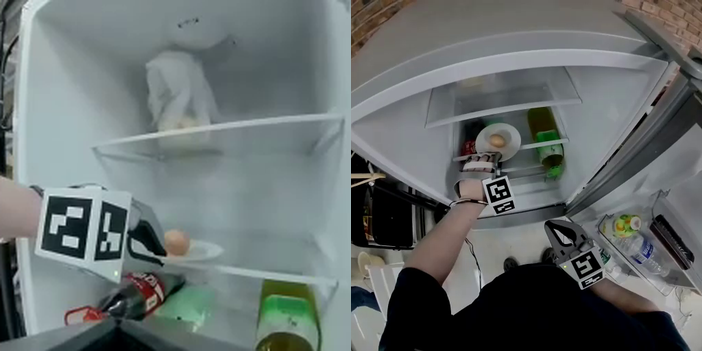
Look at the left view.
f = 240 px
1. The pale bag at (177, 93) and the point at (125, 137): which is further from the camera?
the point at (125, 137)
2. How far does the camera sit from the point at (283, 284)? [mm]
400 mm
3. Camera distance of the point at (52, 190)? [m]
0.197 m
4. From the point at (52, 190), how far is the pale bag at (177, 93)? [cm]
35.2 cm
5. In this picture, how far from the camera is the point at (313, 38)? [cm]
39.4 cm
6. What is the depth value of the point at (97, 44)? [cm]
44.8 cm
